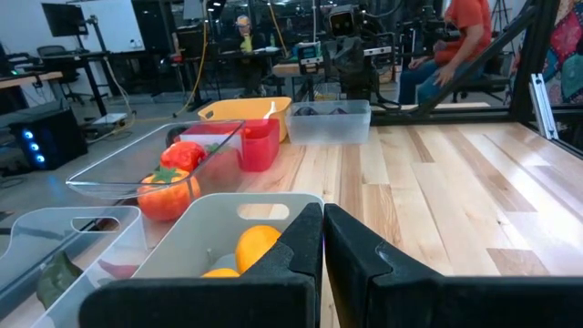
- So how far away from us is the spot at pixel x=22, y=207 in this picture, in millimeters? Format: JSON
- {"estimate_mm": 2285}
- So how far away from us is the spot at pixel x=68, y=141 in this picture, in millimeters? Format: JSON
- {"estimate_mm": 3062}
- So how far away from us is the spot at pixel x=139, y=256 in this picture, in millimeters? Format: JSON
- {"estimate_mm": 307}
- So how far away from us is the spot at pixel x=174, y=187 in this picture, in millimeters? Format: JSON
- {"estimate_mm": 400}
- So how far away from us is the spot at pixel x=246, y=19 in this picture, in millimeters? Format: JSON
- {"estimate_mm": 3396}
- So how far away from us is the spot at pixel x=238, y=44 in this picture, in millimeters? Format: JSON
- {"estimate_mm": 3571}
